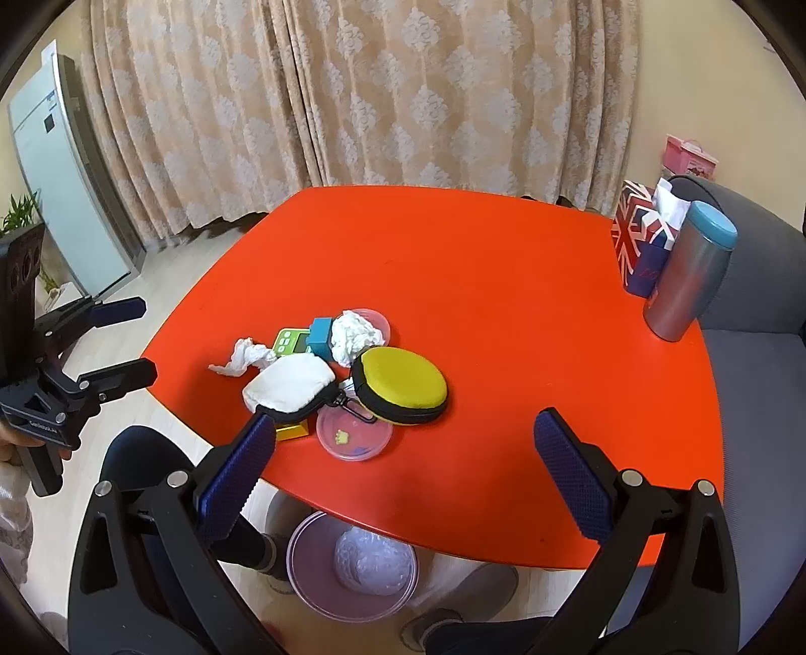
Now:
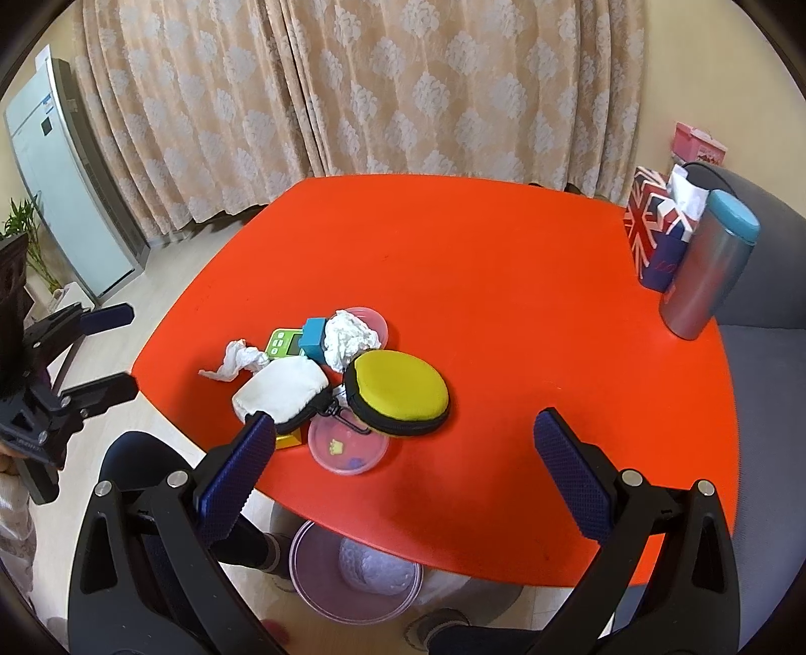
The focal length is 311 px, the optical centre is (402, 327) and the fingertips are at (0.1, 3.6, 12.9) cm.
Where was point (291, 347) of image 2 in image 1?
[297, 346]
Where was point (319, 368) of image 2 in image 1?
[326, 364]
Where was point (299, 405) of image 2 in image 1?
[308, 397]
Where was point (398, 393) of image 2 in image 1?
[403, 383]
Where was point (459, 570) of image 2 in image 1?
[459, 552]
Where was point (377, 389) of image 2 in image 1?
[383, 379]
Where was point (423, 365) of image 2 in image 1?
[424, 361]
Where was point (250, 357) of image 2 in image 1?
[258, 354]
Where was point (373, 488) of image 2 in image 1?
[377, 474]
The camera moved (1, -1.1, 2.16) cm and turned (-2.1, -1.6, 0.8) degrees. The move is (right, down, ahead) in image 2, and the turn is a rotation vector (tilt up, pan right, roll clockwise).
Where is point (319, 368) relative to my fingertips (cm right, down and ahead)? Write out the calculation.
In image 1: (326, 364)
Lens distortion: small
With the camera's turn undone = (326, 364) rotated by (2.1, 1.6, -0.8) degrees = (336, 353)
Parallax in x = 336 - 319 = 17 px
Pixels from centre = 336 - 402 = -66 px
Depth = (focal length * move right - pixels from centre * move ahead) / parallax = (311 * 1 - (-66) * 2.16) / 17 = (311 - (-142.56)) / 17 = 453.56 / 17 = 26.7 cm
Right of the camera ~ -7.4 cm
Down from the camera ~ 3.7 cm
Offset = (right, down, depth) - fingertips = (-7.4, 3.7, 26.7) - (0.1, 3.6, 12.9) = (-7.5, 0.1, 13.8) cm
Between the fingers? no
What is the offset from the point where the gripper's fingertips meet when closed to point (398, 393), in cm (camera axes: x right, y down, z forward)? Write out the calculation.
In image 1: (403, 383)
Lens distortion: small
With the camera's turn undone = (403, 383) rotated by (2.1, 1.6, -0.8) degrees = (412, 371)
Parallax in y = 371 - 393 = -22 px
Pixels from centre = 371 - 327 = 44 px
Depth = (focal length * move down - pixels from centre * move ahead) / parallax = (311 * (-1.1) - 44 * 2.16) / (-22) = (-342.1 - 95.04) / (-22) = -437.14 / (-22) = 19.9 cm
Right of the camera = (x - centre x) * depth / focal length = (398 - 402) * 19.9 / 311 = -0.3 cm
Down from the camera = (y - centre y) * depth / focal length = (393 - 327) * 19.9 / 311 = 4.2 cm
Offset = (right, down, depth) - fingertips = (-0.3, 4.2, 19.9) - (0.1, 3.6, 12.9) = (-0.4, 0.6, 7.0) cm
Between the fingers? no
